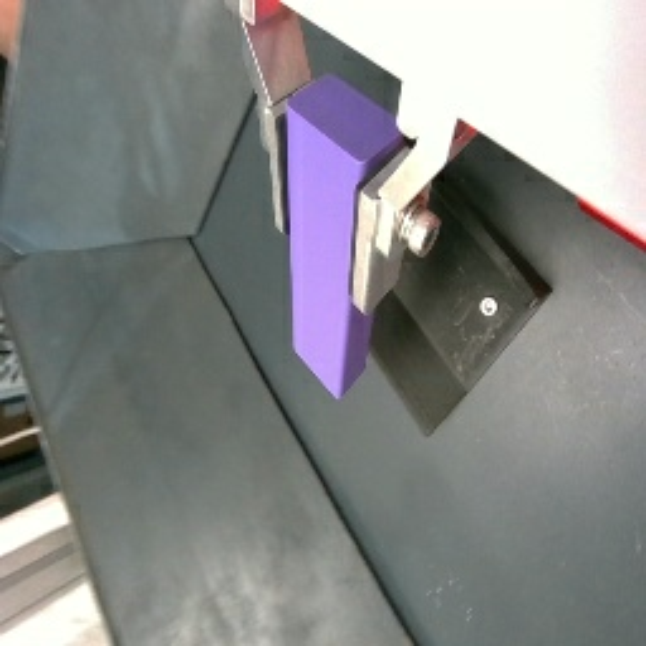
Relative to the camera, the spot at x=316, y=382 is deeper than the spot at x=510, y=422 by 10 cm.
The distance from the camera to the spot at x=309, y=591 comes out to 34 cm.
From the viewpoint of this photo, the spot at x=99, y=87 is 39 cm away.
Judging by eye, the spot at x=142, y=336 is 43 cm from the camera.
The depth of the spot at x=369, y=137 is 12 cm.
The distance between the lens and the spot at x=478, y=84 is 7 cm.
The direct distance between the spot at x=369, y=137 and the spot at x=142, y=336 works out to 38 cm.
